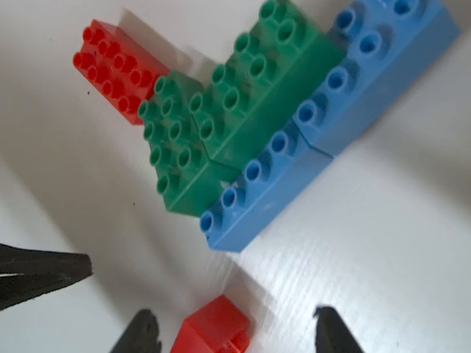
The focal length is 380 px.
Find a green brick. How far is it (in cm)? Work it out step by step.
Pixel: (283, 59)
Opposite edges: (204, 143), (311, 22)
Size in the image = sqrt((311 - 204)^2 + (143 - 22)^2) = 162 px
True size ≈ 5.9 cm
Depth = focal length * true size / size in the image = 380 * 5.9 / 162 = 13.8 cm
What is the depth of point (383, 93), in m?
0.138
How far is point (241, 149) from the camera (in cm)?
15.1
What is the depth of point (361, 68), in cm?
13.5
